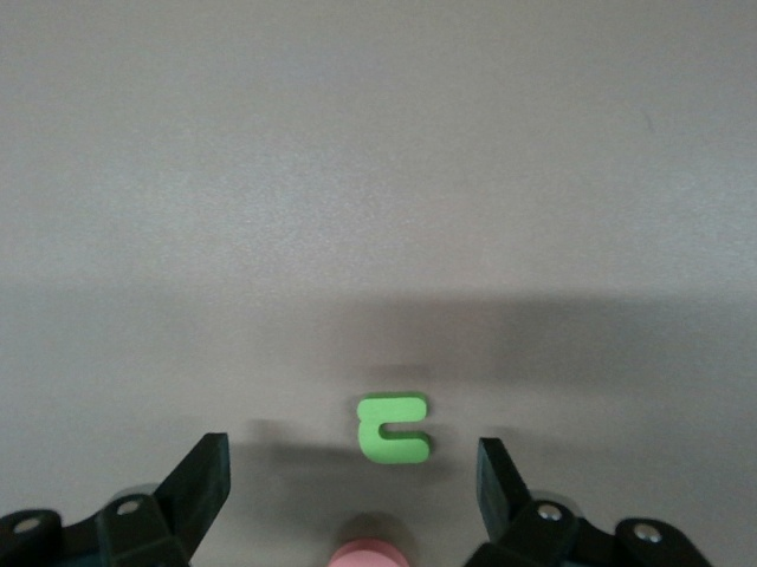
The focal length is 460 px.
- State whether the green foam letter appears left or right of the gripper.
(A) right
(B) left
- (A) right
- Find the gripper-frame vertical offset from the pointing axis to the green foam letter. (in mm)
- 7 millimeters up
